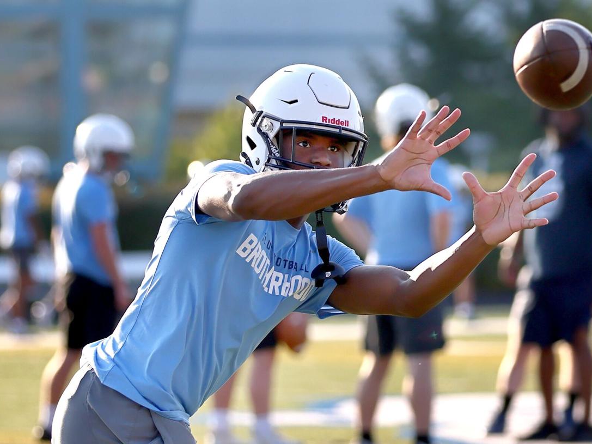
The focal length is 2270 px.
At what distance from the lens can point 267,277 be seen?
7.32 metres

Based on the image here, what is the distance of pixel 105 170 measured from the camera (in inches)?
639

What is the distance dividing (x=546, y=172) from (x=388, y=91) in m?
8.06

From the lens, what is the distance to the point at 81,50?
6477cm

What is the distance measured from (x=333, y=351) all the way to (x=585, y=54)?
16.1m

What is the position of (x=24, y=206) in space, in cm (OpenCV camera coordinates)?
(-367, -21, 3070)

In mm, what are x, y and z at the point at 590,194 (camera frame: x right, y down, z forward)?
(1983, -187, 15274)

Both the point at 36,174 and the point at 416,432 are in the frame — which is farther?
the point at 36,174

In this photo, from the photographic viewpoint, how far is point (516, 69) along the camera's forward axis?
10.0 m

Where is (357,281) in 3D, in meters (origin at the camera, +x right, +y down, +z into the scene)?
(0.21, 0.21, 7.88)

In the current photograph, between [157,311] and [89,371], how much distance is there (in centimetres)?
33

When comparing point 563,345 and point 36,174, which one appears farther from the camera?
point 36,174

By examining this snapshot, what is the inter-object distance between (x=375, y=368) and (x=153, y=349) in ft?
24.1

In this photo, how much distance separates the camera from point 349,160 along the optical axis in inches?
301

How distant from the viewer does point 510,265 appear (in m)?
16.5

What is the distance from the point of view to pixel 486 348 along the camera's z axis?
25476 millimetres

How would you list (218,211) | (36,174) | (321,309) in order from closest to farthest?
(218,211) < (321,309) < (36,174)

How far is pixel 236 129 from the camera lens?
253ft

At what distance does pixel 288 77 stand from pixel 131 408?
1.35 metres

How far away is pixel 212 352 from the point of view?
7.16 meters

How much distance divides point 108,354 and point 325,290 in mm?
985

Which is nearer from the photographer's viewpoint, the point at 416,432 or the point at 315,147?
the point at 315,147

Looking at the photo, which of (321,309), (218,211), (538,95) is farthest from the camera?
(538,95)
